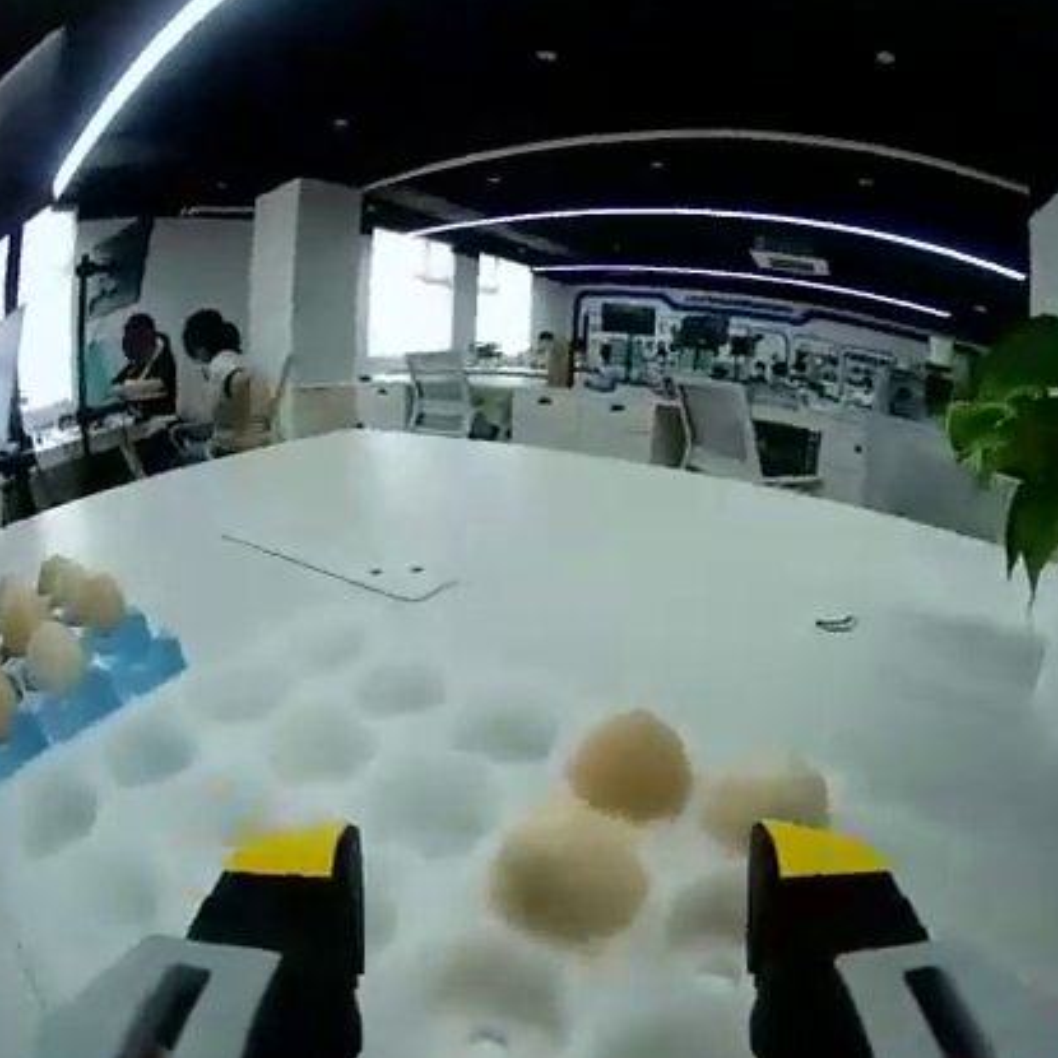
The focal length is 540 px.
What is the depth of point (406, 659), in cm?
25.1
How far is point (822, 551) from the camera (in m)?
0.52
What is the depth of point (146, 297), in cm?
305.4
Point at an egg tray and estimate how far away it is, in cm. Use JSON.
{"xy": [136, 656], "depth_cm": 23.3}
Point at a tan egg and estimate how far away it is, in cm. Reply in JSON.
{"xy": [630, 766], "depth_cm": 17.2}
